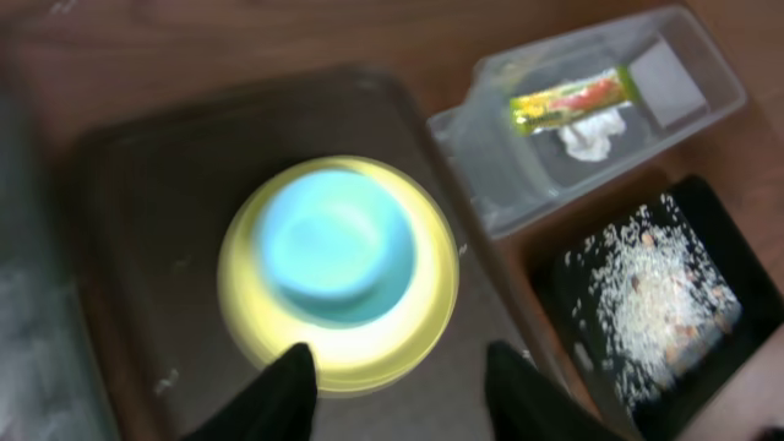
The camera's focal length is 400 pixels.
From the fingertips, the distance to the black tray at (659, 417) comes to 410 mm.
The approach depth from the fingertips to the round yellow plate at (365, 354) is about 167 mm.
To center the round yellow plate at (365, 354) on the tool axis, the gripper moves 23 mm left and 163 mm down.
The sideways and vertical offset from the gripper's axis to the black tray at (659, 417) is 254 mm right and 262 mm down.
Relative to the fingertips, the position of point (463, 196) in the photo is higher.
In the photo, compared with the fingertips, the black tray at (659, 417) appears lower.
